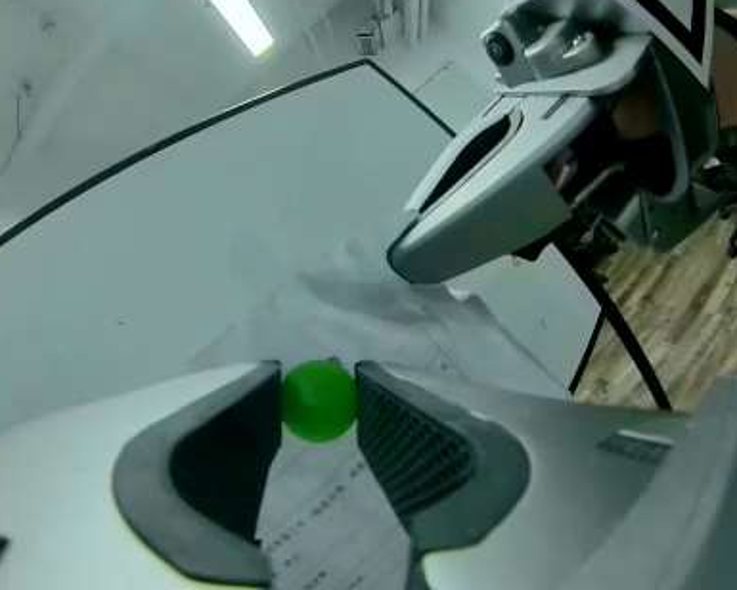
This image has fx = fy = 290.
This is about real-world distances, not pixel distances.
Input: I want to know how far the point at (x=341, y=94) is from the point at (x=339, y=232). Use a full sentence.
Output: Measured point to point, the point at (x=341, y=94) and the point at (x=339, y=232) are 0.358 m apart.
Input: Give me the depth of the point at (x=265, y=73). Use a full sentence.
Output: Relative to the camera, the point at (x=265, y=73) sits at a depth of 2.431 m.
Input: Can you measure the point at (x=408, y=138) to the point at (x=150, y=131)? Use a full sentence.
Output: The direct distance between the point at (x=408, y=138) and the point at (x=150, y=131) works out to 2.957 m.
Input: How far does the camera sit from the point at (x=418, y=125)? Use a full sentence.
Output: Measured from the camera, the point at (x=418, y=125) is 0.599 m away.
Input: How far is the point at (x=150, y=131) from where the picture was taken? Use a full sentence.
Output: From the lens, the point at (x=150, y=131) is about 2.044 m away.
